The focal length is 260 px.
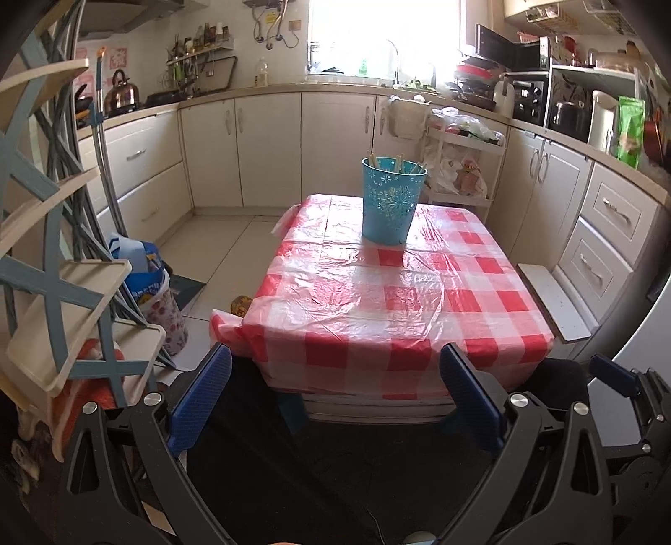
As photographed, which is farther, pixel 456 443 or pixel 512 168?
pixel 512 168

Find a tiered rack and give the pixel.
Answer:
(63, 251)

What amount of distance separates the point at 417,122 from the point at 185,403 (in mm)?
1249

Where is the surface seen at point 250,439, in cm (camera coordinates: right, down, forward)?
(-9.8, 19.8, 24.7)

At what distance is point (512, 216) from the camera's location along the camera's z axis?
107.9 centimetres

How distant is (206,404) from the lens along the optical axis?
3.32 inches

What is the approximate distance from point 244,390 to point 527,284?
926 mm

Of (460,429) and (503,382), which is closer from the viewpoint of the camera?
(503,382)

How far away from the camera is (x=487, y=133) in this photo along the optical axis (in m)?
0.858

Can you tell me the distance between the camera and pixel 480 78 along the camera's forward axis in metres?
1.024

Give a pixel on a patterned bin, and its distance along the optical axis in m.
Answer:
[167,315], 0.674 m

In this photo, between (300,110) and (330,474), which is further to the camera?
(300,110)

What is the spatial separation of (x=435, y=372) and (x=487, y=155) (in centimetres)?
125.2

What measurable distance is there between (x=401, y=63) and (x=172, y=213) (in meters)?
1.814

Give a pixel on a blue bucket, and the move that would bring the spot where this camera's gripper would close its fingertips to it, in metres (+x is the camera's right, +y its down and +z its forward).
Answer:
[393, 203], offset (0.112, -0.164, 0.334)

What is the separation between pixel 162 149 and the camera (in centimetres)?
107.2

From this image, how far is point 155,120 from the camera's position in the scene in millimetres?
935

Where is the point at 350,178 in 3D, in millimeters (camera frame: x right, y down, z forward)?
(92, -511, 1343)

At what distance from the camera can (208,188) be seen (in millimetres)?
1422

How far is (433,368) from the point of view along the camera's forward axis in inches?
12.81
